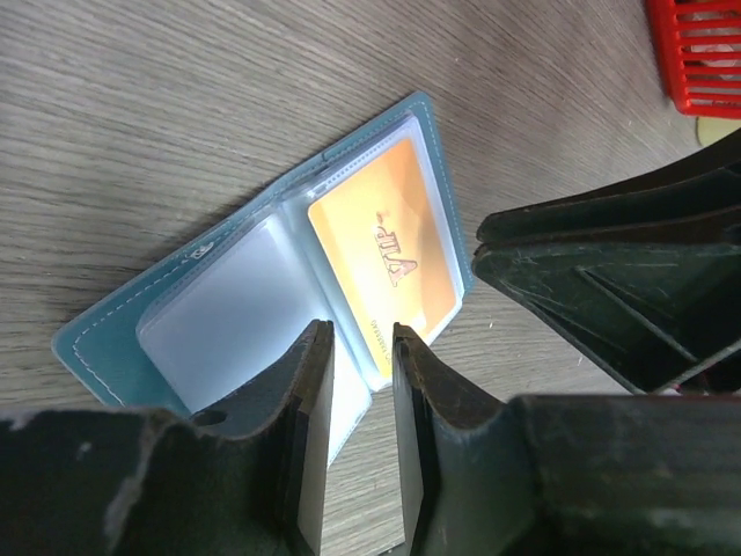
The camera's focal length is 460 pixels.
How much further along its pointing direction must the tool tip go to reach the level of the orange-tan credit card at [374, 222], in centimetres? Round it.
4 cm
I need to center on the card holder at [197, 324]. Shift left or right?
left
